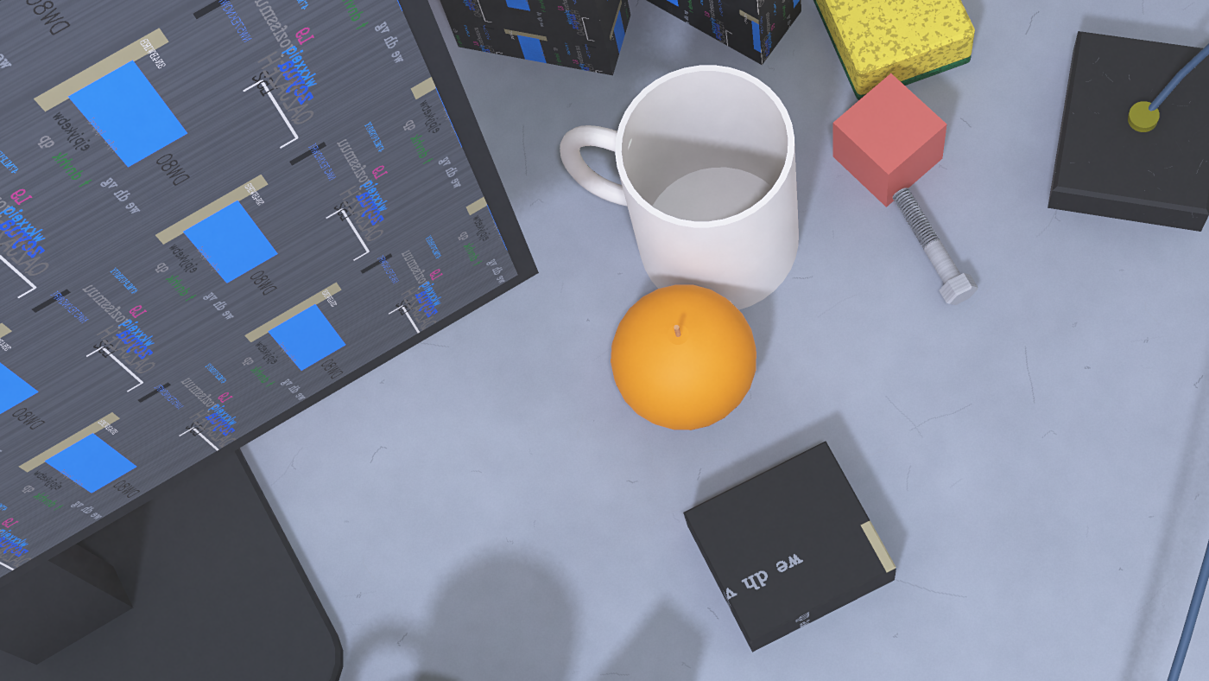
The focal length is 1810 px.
Query: Report the depth value at the cube at pixel (889, 139).
[A] 24.8 inches
[B] 36.0 inches
Result: B
Query: Along the viewing direction, how far away is the box at pixel (790, 546)?
[A] 175.0 inches
[B] 101.2 inches
[C] 33.9 inches
[D] 58.6 inches
Result: C
Query: Tell me the distance from the viewpoint to the mug at pixel (703, 174).
[A] 80.0 inches
[B] 116.4 inches
[C] 55.0 inches
[D] 37.8 inches
Result: D
